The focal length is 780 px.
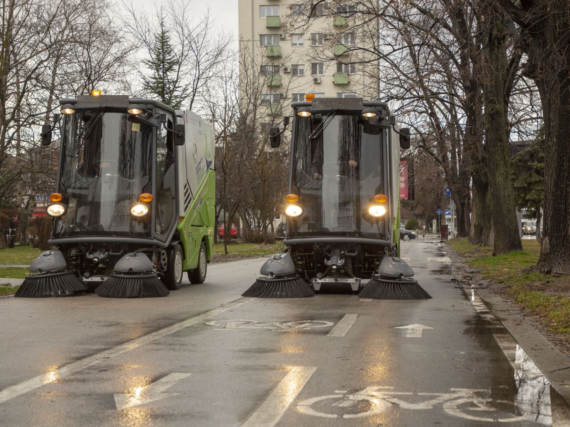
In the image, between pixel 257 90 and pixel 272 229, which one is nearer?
pixel 257 90

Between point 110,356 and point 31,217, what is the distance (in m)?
39.2

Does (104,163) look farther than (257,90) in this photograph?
No

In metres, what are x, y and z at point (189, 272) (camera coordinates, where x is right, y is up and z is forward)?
(-1.96, -1.22, 16.08)

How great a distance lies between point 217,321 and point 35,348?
2.65 metres

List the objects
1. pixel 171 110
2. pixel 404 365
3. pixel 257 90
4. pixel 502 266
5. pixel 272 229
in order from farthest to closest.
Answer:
pixel 272 229, pixel 257 90, pixel 502 266, pixel 171 110, pixel 404 365

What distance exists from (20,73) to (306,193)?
743 inches

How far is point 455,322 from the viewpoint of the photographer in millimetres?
9662

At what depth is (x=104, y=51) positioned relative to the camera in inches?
1204

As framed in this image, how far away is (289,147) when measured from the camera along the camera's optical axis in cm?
5895

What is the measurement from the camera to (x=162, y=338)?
8.08m

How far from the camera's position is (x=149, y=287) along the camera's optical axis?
12.5 metres

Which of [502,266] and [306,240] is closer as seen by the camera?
[306,240]

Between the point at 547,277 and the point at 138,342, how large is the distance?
992cm

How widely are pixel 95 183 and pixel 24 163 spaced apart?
24.4 meters

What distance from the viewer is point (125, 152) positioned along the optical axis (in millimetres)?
13393

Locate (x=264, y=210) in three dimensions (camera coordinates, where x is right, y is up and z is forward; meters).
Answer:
(-0.97, 0.16, 37.05)

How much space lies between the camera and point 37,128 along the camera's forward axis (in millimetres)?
32145

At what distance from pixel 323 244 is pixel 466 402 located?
8.35 m

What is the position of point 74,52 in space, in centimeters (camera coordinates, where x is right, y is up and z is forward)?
(-777, 594, 2883)

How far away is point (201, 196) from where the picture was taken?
16.3 metres

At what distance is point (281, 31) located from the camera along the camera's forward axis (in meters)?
22.0

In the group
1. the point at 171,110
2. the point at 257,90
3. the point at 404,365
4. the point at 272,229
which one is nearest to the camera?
the point at 404,365
